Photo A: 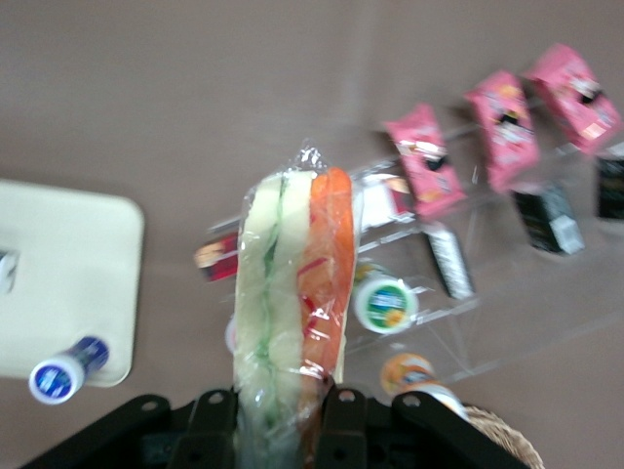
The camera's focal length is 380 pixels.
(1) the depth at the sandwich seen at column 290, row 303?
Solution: 14.3cm
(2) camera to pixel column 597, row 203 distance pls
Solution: 43.2cm
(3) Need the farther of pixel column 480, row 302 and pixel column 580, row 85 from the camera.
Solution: pixel column 480, row 302
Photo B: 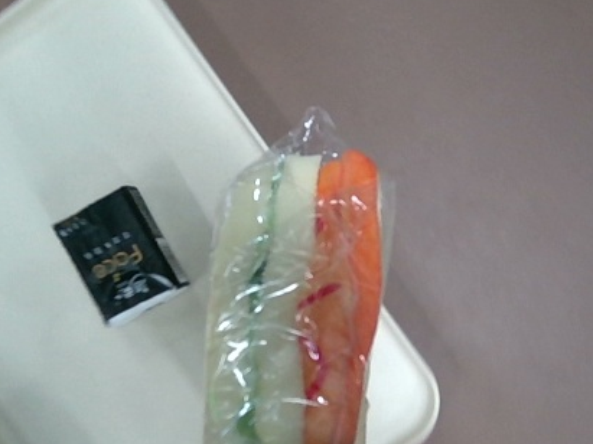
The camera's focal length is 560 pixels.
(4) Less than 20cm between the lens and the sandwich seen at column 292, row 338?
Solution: yes
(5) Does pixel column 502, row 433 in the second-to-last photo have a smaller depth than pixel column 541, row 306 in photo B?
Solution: no
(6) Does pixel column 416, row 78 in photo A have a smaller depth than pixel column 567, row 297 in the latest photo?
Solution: no
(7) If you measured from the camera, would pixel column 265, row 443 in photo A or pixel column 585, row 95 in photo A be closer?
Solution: pixel column 265, row 443 in photo A
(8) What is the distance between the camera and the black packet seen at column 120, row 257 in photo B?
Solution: 34.3cm
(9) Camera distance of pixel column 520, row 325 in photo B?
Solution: 35.4cm
